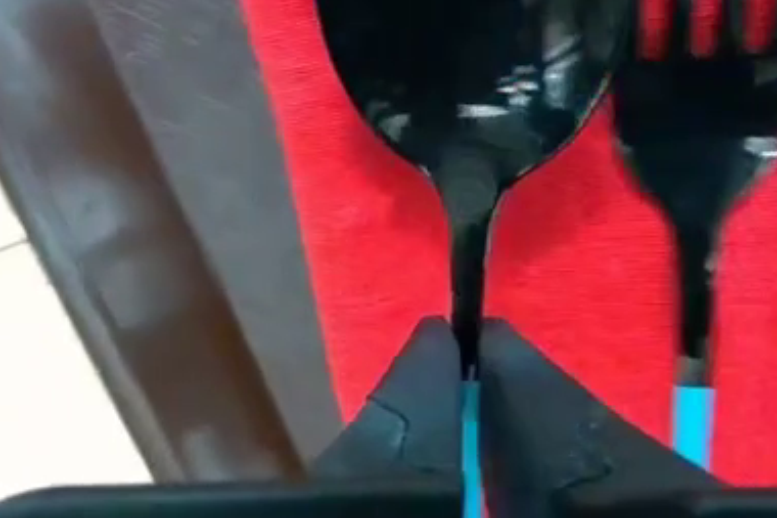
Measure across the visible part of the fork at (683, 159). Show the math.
Actual size ≈ 2.1 cm
Edges: (619, 151), (767, 171)
Apparent size = √((767 - 619)² + (171 - 151)²) = 149 px
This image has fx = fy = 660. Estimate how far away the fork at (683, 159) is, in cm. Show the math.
Distance from the camera = focal length · actual size / apparent size = 660 · 2.1 / 149 = 9.3 cm
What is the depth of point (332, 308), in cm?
12.6
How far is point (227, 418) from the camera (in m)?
0.14
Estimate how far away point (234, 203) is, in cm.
13.4
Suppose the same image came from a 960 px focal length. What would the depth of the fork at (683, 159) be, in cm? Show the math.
Distance from the camera = focal length · actual size / apparent size = 960 · 2.1 / 149 = 13.5 cm
